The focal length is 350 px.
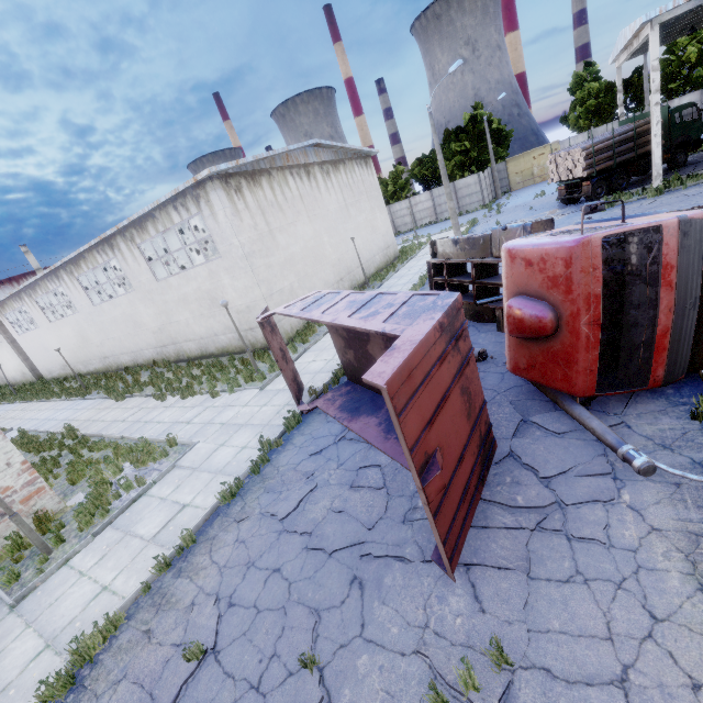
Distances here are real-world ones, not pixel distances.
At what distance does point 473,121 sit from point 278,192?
36941mm

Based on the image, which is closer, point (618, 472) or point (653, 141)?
point (618, 472)

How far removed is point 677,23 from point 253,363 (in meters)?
32.3

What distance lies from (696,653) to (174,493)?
9.69 meters

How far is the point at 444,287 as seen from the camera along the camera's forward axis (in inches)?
526

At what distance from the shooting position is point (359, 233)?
24.2 m

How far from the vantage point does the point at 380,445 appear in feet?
25.2

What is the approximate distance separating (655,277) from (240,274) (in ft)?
48.2

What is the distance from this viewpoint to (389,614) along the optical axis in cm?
463

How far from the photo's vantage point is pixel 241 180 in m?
15.8

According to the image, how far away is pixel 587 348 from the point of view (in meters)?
5.99

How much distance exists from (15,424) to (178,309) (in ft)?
45.9

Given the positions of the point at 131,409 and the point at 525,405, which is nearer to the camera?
the point at 525,405

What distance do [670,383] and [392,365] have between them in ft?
18.8

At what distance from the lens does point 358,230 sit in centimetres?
2412

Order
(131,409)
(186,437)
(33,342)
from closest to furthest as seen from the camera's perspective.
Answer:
(186,437)
(131,409)
(33,342)

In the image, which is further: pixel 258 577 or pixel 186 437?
pixel 186 437

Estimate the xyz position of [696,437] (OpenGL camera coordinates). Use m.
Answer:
(5.31, -1.33, -5.41)

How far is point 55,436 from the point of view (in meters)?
16.4

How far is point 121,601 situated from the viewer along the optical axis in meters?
6.40

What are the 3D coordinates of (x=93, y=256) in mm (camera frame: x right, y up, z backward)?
(-15217, 5613, -20766)

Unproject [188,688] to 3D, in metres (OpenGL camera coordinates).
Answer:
(-2.17, -4.47, -4.67)

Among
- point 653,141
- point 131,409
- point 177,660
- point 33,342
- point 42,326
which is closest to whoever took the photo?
point 177,660
